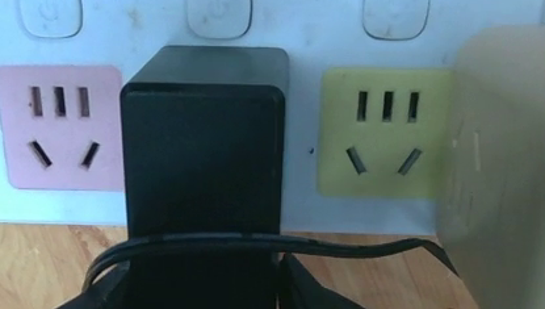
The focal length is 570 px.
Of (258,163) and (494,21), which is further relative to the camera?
(494,21)

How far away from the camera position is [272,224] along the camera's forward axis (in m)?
0.107

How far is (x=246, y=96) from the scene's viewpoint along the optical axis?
100 millimetres

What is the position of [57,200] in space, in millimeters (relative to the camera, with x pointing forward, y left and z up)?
(152, 60, -13)

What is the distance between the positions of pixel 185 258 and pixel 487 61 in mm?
72

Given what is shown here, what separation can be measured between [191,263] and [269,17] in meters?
0.063

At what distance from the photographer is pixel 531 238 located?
95mm

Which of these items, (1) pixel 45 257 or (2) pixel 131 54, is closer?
(2) pixel 131 54

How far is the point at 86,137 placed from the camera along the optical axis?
0.481 feet

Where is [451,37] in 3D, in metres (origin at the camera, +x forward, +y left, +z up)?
(0.140, -0.042, 0.028)

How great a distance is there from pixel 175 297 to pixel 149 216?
0.73 inches

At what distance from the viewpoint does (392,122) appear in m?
0.146

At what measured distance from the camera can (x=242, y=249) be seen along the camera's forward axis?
0.106 m

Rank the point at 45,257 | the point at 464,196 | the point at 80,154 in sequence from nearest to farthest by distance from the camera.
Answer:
1. the point at 464,196
2. the point at 80,154
3. the point at 45,257

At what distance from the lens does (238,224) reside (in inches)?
4.20

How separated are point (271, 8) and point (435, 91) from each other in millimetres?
45

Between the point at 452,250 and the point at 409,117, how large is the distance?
0.115ft

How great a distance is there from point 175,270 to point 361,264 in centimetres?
9.5

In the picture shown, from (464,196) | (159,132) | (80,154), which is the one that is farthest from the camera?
(80,154)

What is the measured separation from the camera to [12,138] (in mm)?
147

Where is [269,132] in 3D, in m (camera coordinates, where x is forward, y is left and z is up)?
(0.102, 0.001, 0.004)

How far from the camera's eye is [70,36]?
0.139 metres

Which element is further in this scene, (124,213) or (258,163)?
(124,213)
